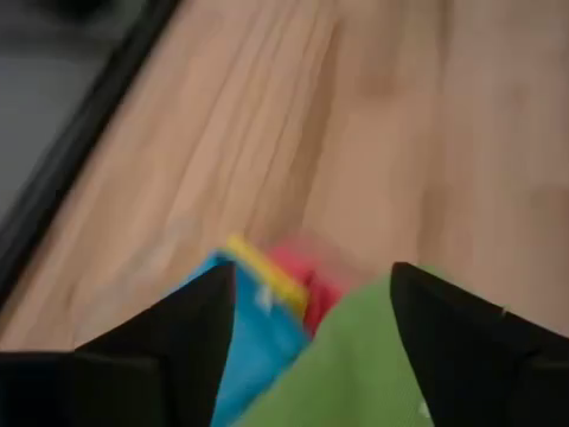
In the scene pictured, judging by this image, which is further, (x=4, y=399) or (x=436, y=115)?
(x=436, y=115)

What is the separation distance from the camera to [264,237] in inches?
14.70

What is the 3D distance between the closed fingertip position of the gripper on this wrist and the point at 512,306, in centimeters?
27.7

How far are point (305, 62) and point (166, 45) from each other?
0.666 feet

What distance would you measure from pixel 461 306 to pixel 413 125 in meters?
0.372

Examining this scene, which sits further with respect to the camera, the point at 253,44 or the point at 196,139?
the point at 253,44

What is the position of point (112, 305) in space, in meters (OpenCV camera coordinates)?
(-0.162, 0.087, 0.359)

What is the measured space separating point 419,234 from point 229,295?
29.3 cm

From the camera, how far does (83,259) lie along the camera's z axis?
1.270 ft

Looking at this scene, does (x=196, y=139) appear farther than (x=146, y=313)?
Yes

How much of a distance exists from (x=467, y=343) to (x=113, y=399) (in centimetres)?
6.0

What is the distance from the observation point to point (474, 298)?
0.265ft

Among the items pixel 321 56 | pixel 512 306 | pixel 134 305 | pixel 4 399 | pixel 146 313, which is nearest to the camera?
pixel 4 399

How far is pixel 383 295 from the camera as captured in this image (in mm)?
222

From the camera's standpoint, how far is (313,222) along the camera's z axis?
0.374 meters

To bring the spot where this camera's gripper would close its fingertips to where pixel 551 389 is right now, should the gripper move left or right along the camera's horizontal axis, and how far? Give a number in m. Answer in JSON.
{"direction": "right", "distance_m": 0.026}

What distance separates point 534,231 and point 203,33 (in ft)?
1.553

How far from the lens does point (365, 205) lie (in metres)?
0.375

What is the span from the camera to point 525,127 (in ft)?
1.292

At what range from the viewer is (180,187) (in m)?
0.414

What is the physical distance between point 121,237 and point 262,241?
14.8 cm

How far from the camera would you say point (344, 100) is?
17.49 inches

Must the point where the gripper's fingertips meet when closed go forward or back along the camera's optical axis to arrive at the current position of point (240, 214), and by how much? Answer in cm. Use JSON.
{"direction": "forward", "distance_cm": 28.0}

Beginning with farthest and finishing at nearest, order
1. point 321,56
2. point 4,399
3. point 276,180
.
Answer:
point 321,56 → point 276,180 → point 4,399

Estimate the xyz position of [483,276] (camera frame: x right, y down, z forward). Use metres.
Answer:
(0.172, 0.055, 0.328)

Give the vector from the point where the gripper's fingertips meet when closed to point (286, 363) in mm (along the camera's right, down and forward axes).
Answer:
(-9, 73, 129)

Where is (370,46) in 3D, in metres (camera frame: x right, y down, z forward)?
(0.108, -0.209, 0.480)
